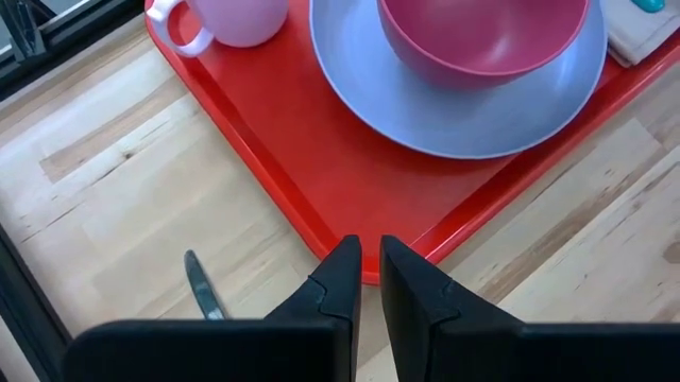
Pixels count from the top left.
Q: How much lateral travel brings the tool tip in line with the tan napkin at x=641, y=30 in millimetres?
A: 259 millimetres to the right
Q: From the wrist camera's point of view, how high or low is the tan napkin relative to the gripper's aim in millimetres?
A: 89 millimetres up
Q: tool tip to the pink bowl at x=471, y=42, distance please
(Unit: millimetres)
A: 262 millimetres
